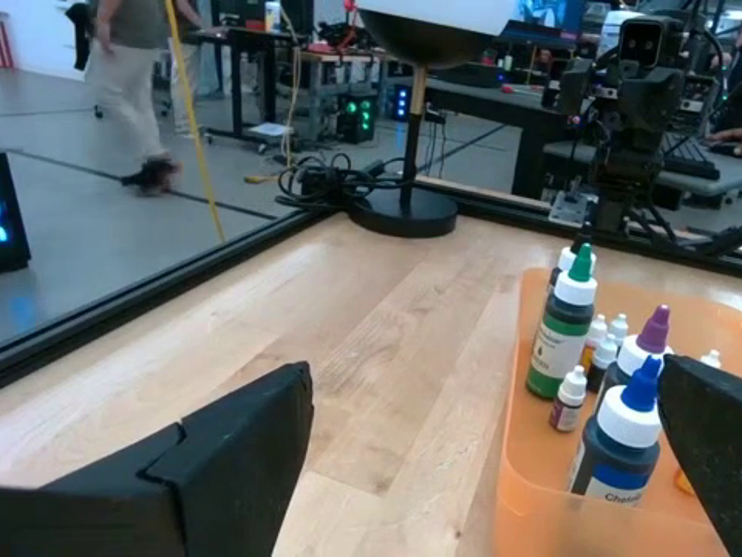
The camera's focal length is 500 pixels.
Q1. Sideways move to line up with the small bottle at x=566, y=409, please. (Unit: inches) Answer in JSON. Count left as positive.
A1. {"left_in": -3.1}

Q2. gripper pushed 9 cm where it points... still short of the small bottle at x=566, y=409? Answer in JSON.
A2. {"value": true}

